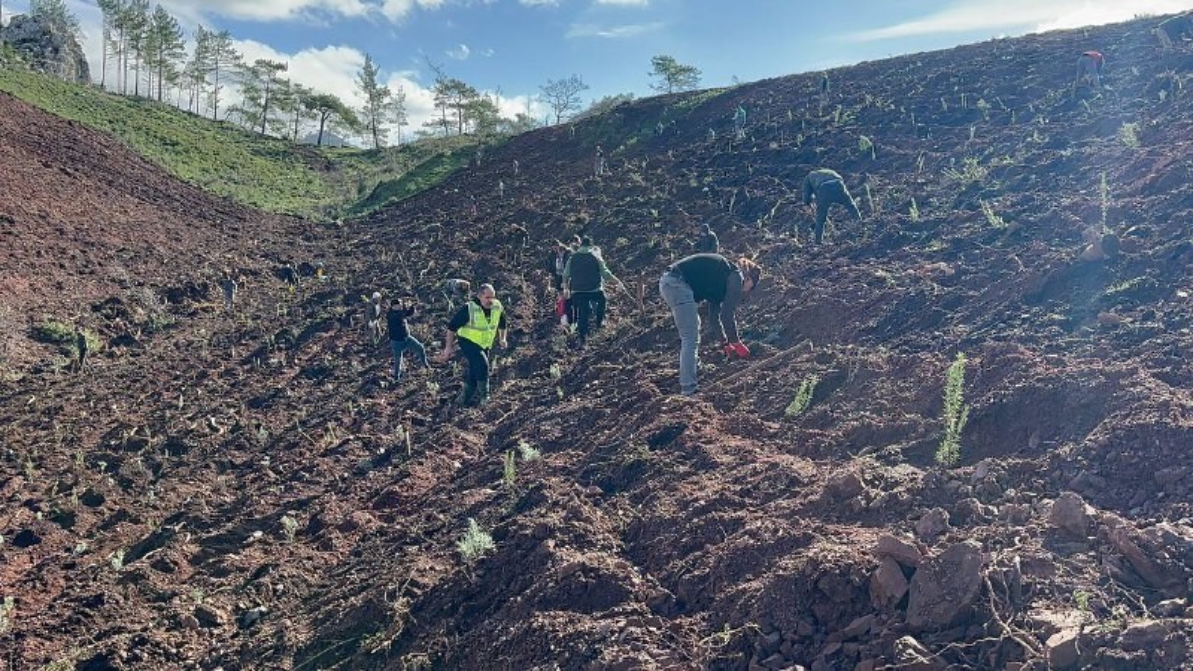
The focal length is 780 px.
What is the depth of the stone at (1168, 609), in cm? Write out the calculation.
Opposite edges: (1151, 611), (1189, 605)
Actual span ~ 14.5 cm
Span in pixels = sqrt((1189 - 1151)**2 + (611 - 605)**2) = 38 px
Depth = focal length * actual span / span in pixels = 780 * 14.5 / 38 = 297.6 cm
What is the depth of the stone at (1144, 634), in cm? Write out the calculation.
Opposite edges: (1119, 641), (1167, 629)
Actual span ~ 17.4 cm
Span in pixels = sqrt((1167 - 1119)**2 + (641 - 629)**2) = 49 px
Depth = focal length * actual span / span in pixels = 780 * 17.4 / 49 = 277.0 cm
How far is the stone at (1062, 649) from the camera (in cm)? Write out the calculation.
Opposite edges: (1064, 629), (1064, 670)
Actual span ~ 15.0 cm
Span in pixels = 670 - 629 = 41 px
Depth = focal length * actual span / span in pixels = 780 * 15.0 / 41 = 285.4 cm
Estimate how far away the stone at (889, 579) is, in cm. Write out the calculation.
Opposite edges: (887, 557), (887, 606)
Actual span ~ 21.4 cm
Span in pixels = 606 - 557 = 49 px
Depth = focal length * actual span / span in pixels = 780 * 21.4 / 49 = 340.7 cm
